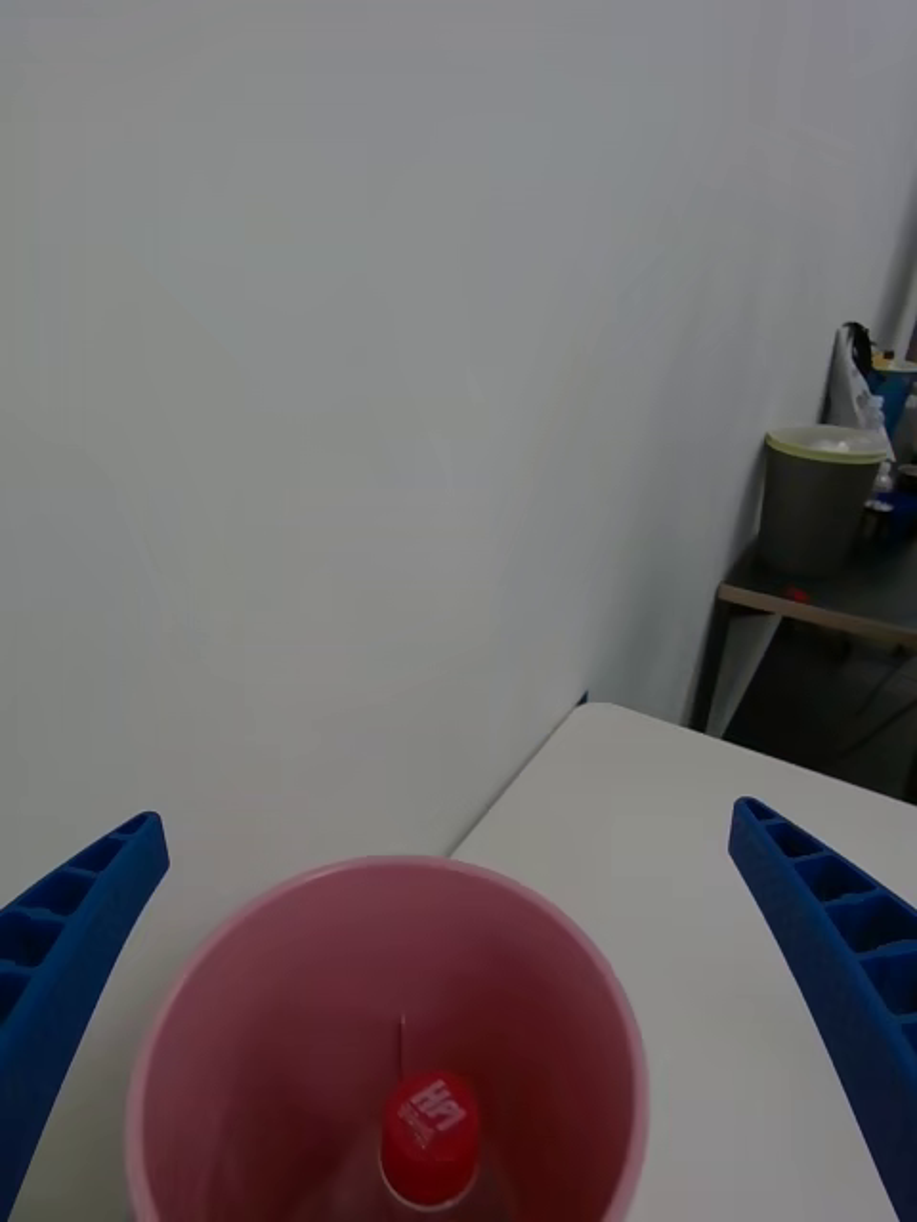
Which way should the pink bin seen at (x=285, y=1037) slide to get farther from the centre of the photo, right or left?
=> left
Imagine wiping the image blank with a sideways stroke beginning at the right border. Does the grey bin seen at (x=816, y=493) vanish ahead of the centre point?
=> yes
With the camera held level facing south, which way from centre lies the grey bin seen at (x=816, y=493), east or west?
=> west
